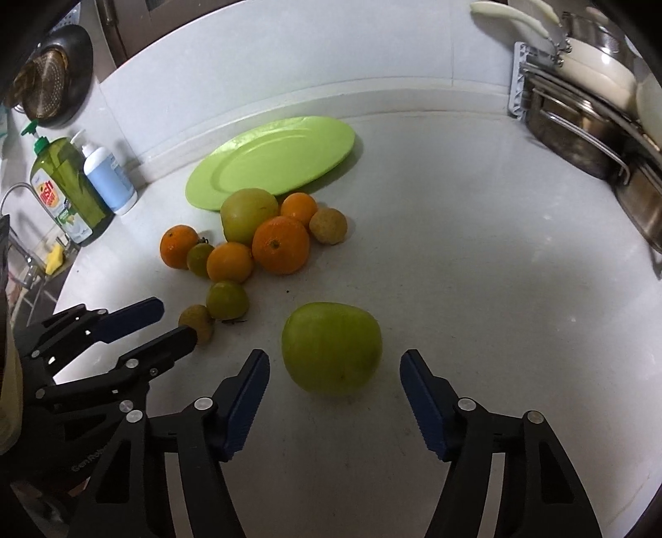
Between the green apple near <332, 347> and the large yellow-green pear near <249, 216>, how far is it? It's about 0.121 metres.
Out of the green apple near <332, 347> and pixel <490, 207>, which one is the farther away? Pixel <490, 207> is deeper.
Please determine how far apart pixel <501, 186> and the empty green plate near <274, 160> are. Around 0.264 metres, point to point.
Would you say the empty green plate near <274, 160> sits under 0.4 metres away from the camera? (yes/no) yes
